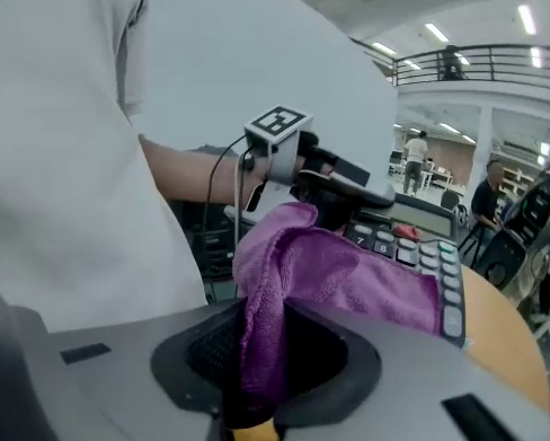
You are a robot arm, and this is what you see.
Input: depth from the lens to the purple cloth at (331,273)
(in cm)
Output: 11 cm
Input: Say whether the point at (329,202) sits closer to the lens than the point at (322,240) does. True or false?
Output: False
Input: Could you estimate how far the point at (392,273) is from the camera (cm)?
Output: 11 cm
